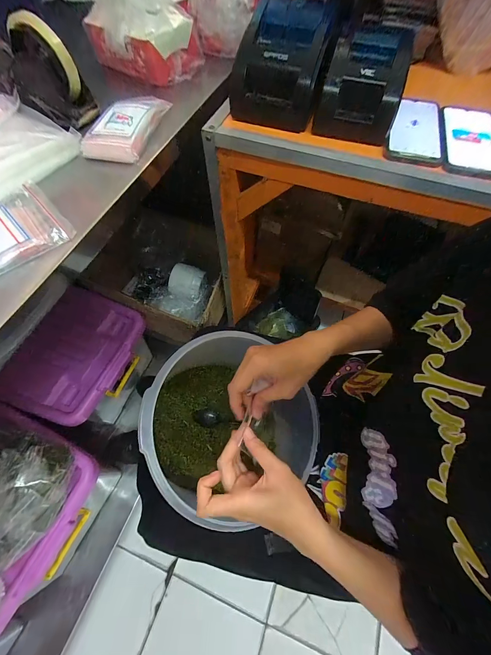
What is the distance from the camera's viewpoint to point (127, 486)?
85.1 cm

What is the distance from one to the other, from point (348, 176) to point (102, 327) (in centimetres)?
72.9

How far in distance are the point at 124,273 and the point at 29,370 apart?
1.435 feet

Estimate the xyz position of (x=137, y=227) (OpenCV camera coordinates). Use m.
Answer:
(-0.369, -0.341, 0.925)

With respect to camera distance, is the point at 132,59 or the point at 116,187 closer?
the point at 116,187

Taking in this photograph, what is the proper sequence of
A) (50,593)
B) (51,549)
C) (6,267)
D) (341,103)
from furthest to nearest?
(50,593) → (51,549) → (341,103) → (6,267)

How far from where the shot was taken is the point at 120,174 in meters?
0.404

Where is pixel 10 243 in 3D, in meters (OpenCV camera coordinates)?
(-0.248, -0.088, 0.287)

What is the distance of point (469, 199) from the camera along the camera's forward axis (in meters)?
0.382

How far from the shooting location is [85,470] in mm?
634

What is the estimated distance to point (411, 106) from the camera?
1.489 ft

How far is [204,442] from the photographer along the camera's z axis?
1.678ft

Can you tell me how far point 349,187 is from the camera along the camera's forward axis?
1.386 ft

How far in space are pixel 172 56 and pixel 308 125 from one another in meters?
0.314

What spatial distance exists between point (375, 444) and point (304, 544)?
14.1 cm

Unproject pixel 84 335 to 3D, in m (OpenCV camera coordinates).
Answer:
(-0.459, 0.024, 0.776)

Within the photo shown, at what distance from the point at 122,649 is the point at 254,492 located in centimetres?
99.5

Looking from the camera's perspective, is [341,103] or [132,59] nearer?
[341,103]

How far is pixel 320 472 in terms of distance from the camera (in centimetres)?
43.5

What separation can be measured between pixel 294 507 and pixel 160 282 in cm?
94.6

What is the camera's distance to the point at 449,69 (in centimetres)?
50.0

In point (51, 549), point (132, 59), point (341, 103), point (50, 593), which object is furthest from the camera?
point (50, 593)
